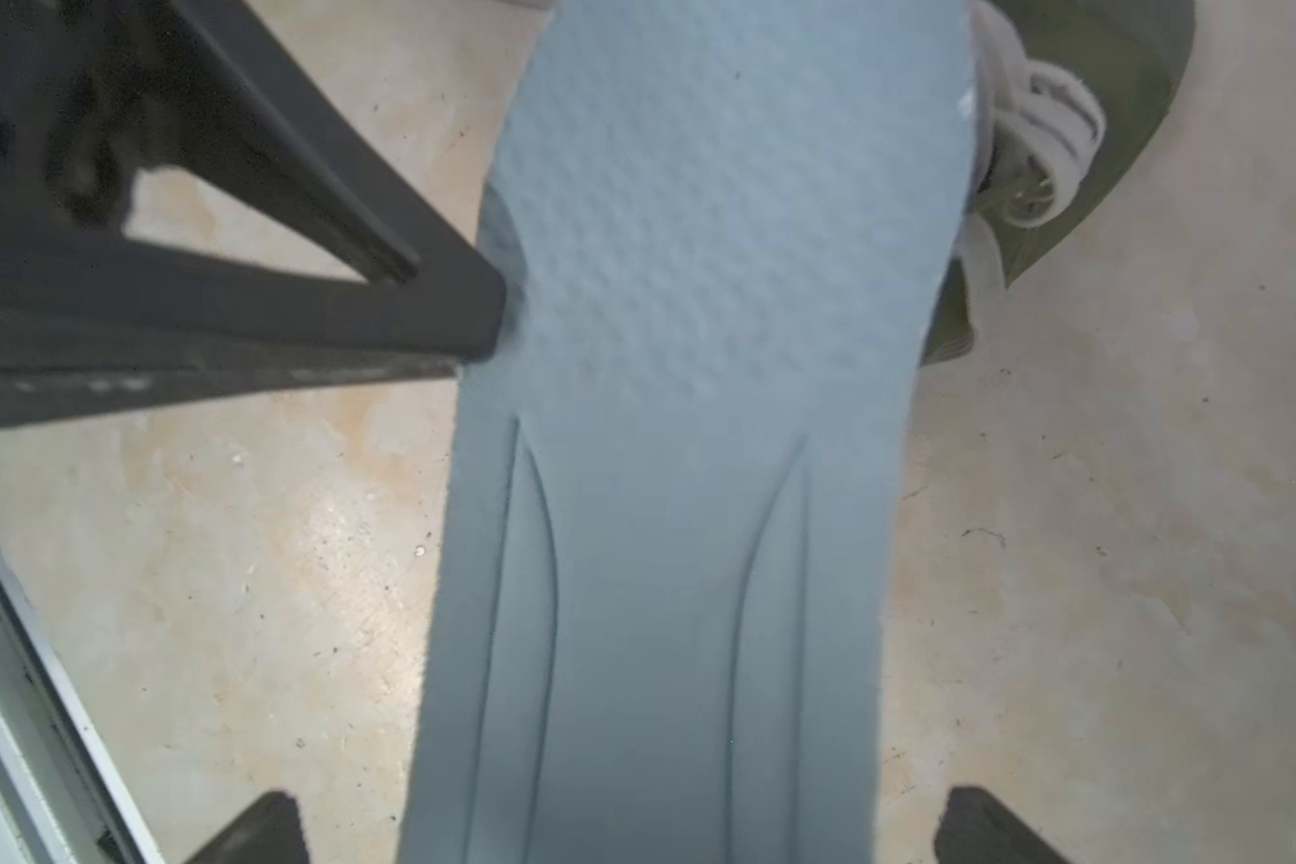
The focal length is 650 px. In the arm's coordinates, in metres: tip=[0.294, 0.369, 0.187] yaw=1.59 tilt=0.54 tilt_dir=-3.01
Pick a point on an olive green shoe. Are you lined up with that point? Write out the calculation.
Olive green shoe: pixel (1064, 91)
Going straight down, the gripper lands at: (658, 590)
Gap right in the picture ~ 0.115 m
Gap up in the picture ~ 0.144 m
Picture right, in the arm's axes = (cos(yaw), sin(yaw)) = (cos(1.59), sin(1.59)) = (-0.019, 1.000)
Picture up, in the arm's axes = (-sin(yaw), cos(yaw)) = (-1.000, -0.019)
Move = gap right * picture right + gap up * picture up = 0.115 * (-0.019, 1.000) + 0.144 * (-1.000, -0.019) = (-0.146, 0.112) m
New position = tip + move = (0.294, 0.369) + (-0.146, 0.112) = (0.148, 0.481) m
Length of the move = sqrt((-0.146)**2 + 0.112**2) = 0.184 m
Lined up (within 0.02 m)? 0.184 >= 0.02, so no
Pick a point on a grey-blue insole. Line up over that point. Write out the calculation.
Grey-blue insole: pixel (728, 180)
Going straight down, the gripper lands at: (658, 590)
Gap right in the picture ~ 0.015 m
Gap up in the picture ~ 0.085 m
Picture right, in the arm's axes = (cos(yaw), sin(yaw)) = (cos(1.59), sin(1.59)) = (-0.019, 1.000)
Picture up, in the arm's axes = (-sin(yaw), cos(yaw)) = (-1.000, -0.019)
Move = gap right * picture right + gap up * picture up = 0.015 * (-0.019, 1.000) + 0.085 * (-1.000, -0.019) = (-0.085, 0.013) m
New position = tip + move = (0.294, 0.369) + (-0.085, 0.013) = (0.209, 0.382) m
Length of the move = sqrt((-0.085)**2 + 0.013**2) = 0.086 m
Lined up before the move (within 0.02 m)? 0.086 >= 0.02, so no
